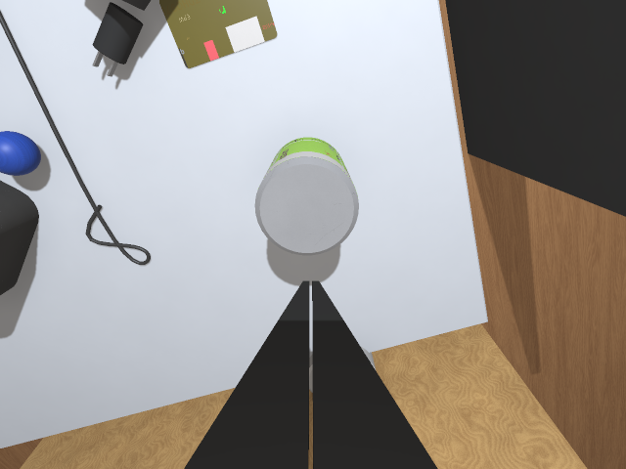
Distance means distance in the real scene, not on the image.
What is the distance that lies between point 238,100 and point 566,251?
1.323 meters

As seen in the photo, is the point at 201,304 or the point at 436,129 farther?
the point at 201,304

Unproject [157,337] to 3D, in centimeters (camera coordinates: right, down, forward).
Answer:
(-19.5, 13.0, 41.3)

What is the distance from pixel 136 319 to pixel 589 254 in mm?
1438

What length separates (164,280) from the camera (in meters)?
0.380

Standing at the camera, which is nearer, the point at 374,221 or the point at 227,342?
the point at 374,221

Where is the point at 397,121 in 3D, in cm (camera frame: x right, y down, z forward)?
(8.0, -10.7, 31.1)

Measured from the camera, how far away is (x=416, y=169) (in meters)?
0.330

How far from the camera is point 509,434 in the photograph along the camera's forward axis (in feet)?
1.110

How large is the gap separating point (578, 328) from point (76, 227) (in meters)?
1.675

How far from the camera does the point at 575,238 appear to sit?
1.156m

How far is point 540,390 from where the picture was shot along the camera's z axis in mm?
1451

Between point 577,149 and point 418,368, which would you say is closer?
point 418,368

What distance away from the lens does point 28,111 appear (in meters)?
0.306

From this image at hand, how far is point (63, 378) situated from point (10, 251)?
208 millimetres

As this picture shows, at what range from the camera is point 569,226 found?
1136 millimetres

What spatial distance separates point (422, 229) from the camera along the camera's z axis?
356 mm
